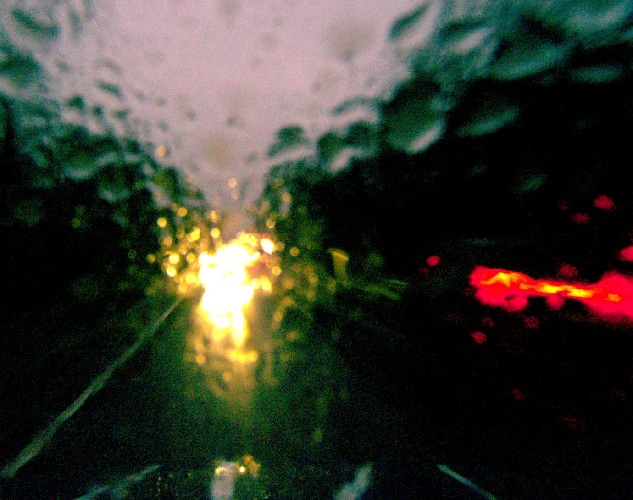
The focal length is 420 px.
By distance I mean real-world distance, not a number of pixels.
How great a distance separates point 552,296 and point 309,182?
6494 centimetres

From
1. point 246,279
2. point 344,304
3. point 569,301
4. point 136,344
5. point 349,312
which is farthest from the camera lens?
point 246,279

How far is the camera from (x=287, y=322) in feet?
31.4

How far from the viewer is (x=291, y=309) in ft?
37.7

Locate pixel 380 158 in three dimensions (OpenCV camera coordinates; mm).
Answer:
(6784, -10535, 50799)

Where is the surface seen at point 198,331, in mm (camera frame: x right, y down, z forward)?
(-2480, 1696, 8375)

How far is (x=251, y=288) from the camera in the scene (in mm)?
17747

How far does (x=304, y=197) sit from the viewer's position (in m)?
78.0

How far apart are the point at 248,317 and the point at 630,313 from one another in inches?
313

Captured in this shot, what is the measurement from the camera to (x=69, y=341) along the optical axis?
780 centimetres

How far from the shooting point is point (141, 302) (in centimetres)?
1425

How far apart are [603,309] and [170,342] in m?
6.15

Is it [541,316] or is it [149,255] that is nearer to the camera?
[541,316]

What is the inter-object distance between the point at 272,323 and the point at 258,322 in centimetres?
36

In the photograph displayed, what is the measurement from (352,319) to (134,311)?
6763mm

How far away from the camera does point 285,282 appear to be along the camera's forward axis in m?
20.9

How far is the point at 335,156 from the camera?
47.5 metres

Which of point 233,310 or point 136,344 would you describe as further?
point 233,310

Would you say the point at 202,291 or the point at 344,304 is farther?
the point at 202,291

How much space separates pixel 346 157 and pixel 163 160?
75.0ft

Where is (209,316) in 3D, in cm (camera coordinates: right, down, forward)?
(-272, 167, 1018)

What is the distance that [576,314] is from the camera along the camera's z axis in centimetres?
381

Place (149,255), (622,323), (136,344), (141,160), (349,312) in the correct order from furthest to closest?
(149,255) > (141,160) > (349,312) > (136,344) > (622,323)
